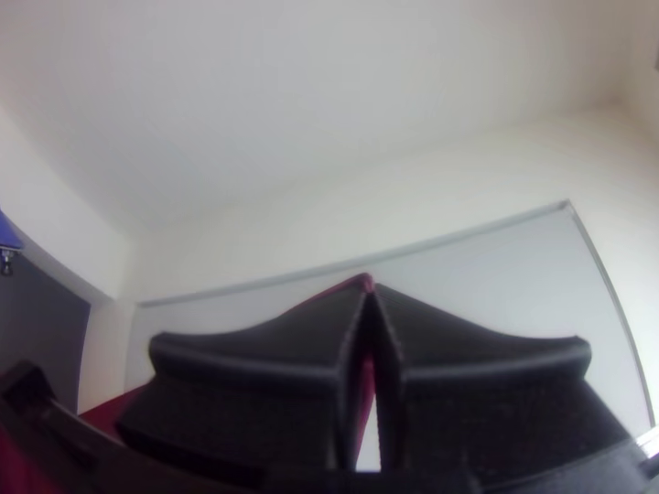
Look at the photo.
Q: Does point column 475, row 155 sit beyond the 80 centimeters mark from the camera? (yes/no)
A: yes
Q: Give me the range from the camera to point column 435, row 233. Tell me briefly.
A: 91.5 centimeters, roughly.
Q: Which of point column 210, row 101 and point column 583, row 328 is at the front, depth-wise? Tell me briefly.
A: Point column 583, row 328, I think.
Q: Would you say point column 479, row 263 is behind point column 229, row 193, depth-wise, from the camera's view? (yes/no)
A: no
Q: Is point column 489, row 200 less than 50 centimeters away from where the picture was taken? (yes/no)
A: no
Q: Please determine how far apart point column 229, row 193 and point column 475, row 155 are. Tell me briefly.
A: Roughly 96.9 centimeters in a straight line.
